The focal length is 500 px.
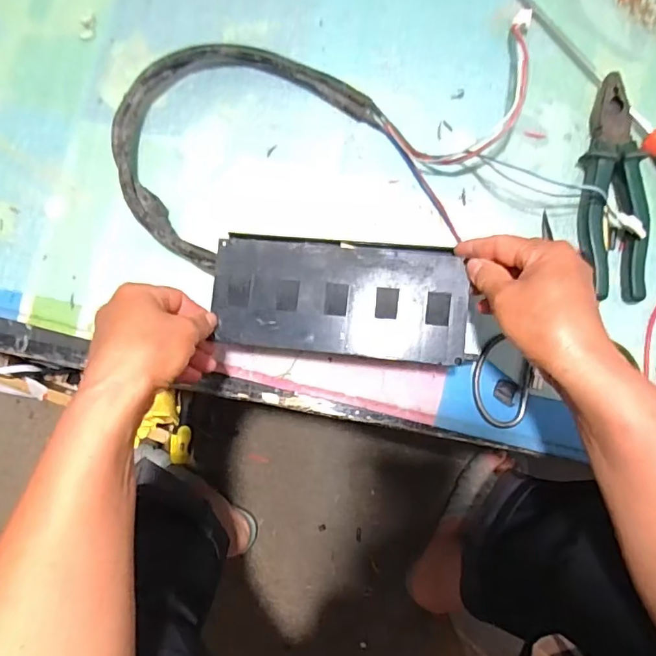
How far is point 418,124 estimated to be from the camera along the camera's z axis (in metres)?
0.472

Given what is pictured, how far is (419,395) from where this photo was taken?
0.451m

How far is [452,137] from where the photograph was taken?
1.528 ft

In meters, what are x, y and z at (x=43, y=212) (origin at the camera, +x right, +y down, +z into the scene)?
(-0.280, -0.113, 0.496)

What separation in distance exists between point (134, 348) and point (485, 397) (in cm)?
29.3

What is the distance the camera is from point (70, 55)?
0.515 m

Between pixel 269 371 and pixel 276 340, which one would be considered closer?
pixel 276 340

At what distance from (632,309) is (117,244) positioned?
0.478 m

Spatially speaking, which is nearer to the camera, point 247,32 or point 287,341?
point 287,341

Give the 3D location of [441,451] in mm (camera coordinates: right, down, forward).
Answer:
(163, 178, 727)

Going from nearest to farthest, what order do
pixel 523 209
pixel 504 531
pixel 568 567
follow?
pixel 568 567 < pixel 523 209 < pixel 504 531

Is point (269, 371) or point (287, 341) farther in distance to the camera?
point (269, 371)

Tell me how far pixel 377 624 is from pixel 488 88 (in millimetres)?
679

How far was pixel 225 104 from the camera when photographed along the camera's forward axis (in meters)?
0.494

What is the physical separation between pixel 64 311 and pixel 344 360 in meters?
0.273

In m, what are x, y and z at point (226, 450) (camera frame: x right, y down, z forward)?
(-0.151, 0.182, 0.753)

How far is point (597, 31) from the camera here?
1.527 ft

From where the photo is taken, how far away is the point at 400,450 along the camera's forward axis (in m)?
0.725

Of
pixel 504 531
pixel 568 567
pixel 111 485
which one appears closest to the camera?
pixel 111 485

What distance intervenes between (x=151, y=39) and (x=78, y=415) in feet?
1.325

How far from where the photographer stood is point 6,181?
501mm

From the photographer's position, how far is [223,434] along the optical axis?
75.3cm

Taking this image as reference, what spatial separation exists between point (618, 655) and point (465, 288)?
0.269 meters
